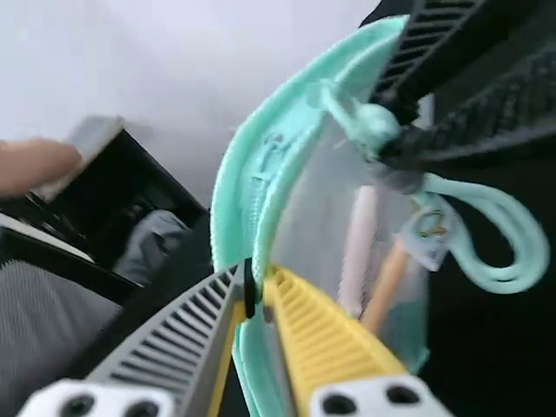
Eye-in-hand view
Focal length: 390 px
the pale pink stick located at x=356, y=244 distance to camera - 6.3 inches
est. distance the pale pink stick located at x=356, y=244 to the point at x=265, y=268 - 2.0 inches
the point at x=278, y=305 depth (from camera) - 4.2 inches
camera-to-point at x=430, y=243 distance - 6.3 inches
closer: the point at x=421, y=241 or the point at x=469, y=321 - the point at x=421, y=241
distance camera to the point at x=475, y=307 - 10.5 inches
